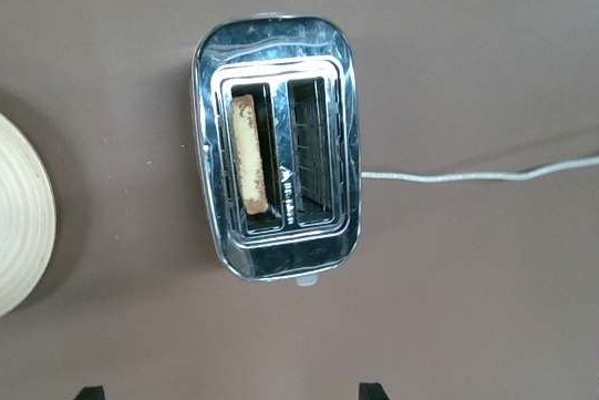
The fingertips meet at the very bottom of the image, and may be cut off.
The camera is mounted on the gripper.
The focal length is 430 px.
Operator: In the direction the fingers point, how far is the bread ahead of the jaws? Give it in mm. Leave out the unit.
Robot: 259
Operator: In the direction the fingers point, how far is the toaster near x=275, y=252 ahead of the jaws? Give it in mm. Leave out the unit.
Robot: 265
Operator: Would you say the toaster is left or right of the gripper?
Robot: right
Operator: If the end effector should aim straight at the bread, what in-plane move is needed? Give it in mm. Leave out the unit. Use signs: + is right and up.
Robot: 4, 110
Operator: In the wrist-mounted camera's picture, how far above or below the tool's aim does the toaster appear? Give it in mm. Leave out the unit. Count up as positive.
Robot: 13
